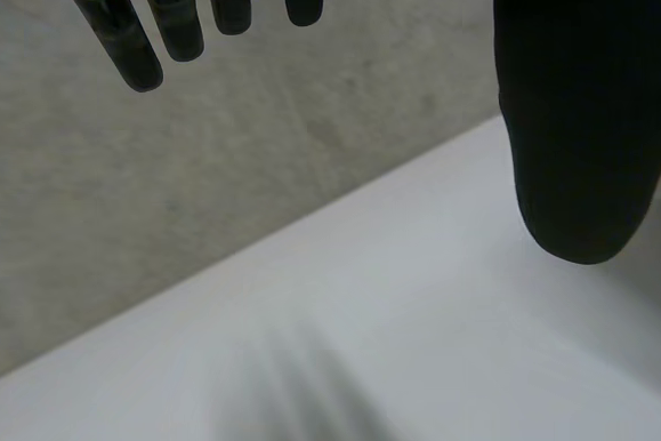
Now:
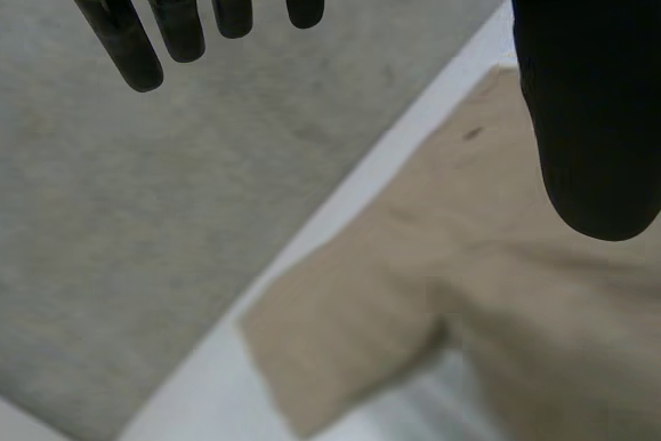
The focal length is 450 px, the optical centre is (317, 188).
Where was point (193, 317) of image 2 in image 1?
[115, 286]
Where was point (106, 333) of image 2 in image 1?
[5, 268]
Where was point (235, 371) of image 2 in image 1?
[138, 373]
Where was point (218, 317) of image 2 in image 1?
[144, 296]
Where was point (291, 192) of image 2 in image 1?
[279, 188]
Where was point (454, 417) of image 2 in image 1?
out of view
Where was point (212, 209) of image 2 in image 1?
[185, 173]
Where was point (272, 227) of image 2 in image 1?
[243, 219]
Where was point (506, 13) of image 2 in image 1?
hidden
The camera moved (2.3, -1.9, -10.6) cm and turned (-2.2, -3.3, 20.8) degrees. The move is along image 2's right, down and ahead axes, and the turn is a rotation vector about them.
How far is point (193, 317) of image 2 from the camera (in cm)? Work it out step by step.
Same point in image 1: (115, 286)
Lens distortion: small
Without the rotation = (115, 286) rotated by (2.2, 3.3, -20.8) degrees = (190, 325)
Parallax in y = 325 - 317 = 8 px, too small to triangulate
Depth ≈ 71.9 cm
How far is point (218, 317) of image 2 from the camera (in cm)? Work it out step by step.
Same point in image 1: (144, 296)
Lens distortion: small
Without the rotation = (144, 296) rotated by (2.2, 3.3, -20.8) degrees = (219, 325)
Parallax in y = 325 - 317 = 8 px, too small to triangulate
Depth ≈ 73.2 cm
